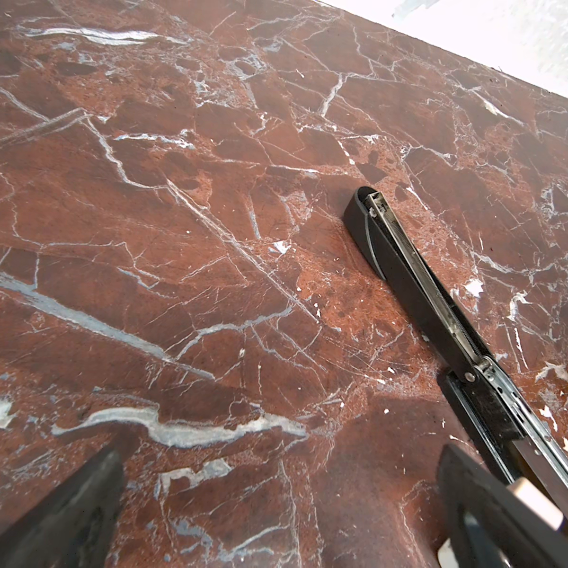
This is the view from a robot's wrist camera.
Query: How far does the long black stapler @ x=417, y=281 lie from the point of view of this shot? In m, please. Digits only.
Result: 0.222
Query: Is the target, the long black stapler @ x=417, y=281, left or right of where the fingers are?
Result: right
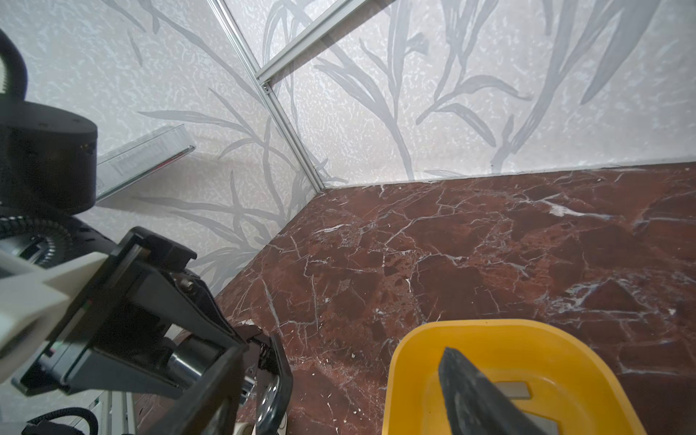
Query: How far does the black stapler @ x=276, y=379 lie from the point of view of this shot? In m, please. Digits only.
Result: 0.162
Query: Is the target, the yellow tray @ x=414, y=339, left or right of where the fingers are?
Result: right
